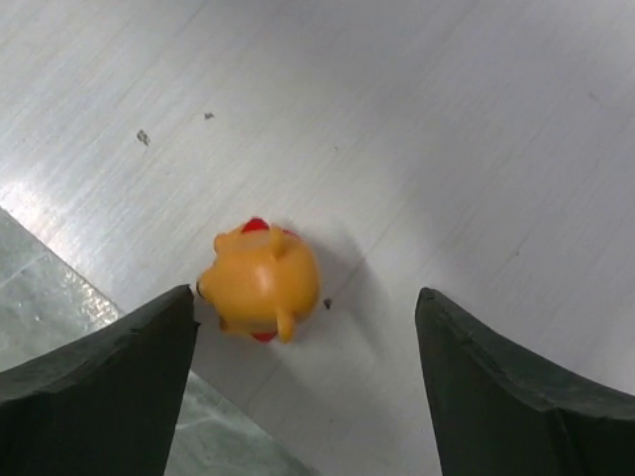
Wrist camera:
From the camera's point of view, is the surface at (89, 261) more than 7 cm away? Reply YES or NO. YES
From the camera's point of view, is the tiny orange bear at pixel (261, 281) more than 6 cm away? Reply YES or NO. YES
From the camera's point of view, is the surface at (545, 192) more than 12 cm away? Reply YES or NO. YES
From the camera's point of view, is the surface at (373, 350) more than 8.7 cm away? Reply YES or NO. YES
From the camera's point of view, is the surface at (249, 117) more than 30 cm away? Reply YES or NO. NO
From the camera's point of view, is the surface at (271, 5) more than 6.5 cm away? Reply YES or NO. YES
